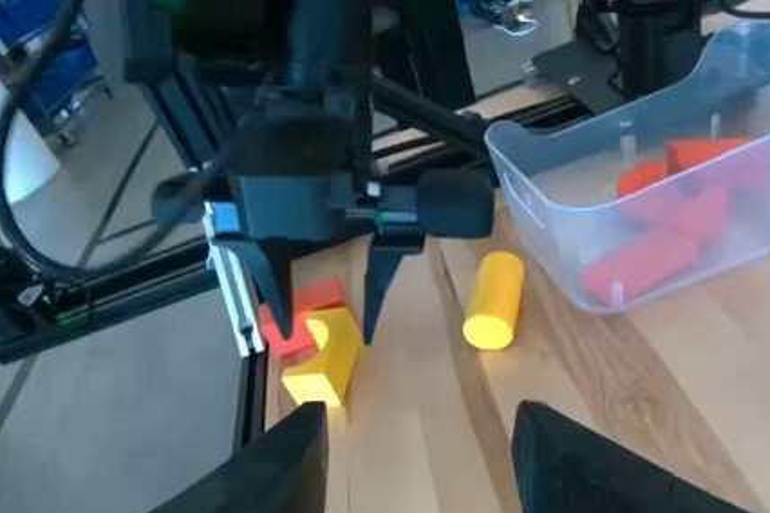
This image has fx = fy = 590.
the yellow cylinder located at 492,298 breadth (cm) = 2.9
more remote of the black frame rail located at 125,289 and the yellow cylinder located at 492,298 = black frame rail
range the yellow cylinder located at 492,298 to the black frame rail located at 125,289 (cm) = 35.4
